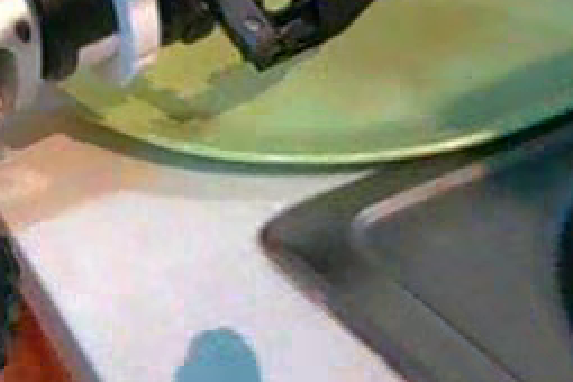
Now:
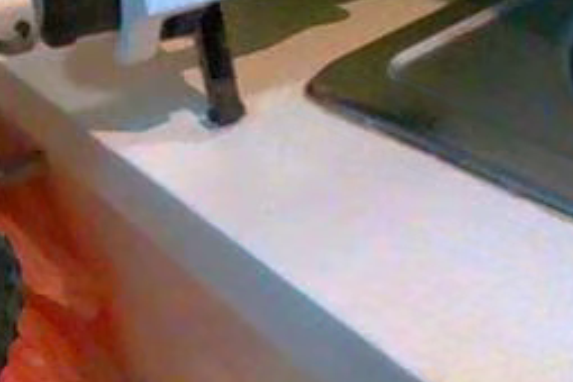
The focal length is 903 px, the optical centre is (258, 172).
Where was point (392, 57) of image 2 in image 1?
[360, 210]
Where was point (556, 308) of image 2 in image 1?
out of view
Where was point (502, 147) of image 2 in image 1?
[460, 352]
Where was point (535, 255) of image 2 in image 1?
out of view
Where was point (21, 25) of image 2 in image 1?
moved
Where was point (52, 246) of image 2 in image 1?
hidden
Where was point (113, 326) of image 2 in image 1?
out of view
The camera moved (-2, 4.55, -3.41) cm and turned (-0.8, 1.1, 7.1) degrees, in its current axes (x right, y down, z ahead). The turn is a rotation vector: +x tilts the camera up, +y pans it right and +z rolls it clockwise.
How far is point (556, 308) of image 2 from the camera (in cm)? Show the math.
Match in image 1: out of view, so can't triangulate
Estimated depth ≈ 21.6 cm
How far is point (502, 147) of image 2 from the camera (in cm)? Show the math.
Match in image 1: (460, 352)
Lens distortion: small
Without the rotation = (460, 352) rotated by (0.8, -1.1, -7.1) degrees = (461, 313)
Shift in y = 313 - 147 = 166 px
Pixels from centre = 313 - 172 = 141 px
Depth = (focal length * move down - pixels from centre * move ahead) / shift = (903 * 4.55 - 141 * (-3.41)) / 166 = (4108.65 - (-480.81)) / 166 = 4589.46 / 166 = 27.6 cm
